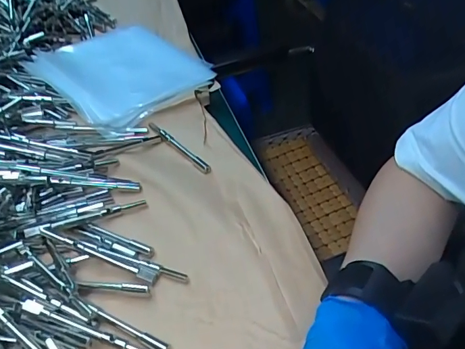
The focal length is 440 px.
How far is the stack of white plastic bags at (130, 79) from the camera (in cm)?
61.7
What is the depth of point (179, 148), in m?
0.490
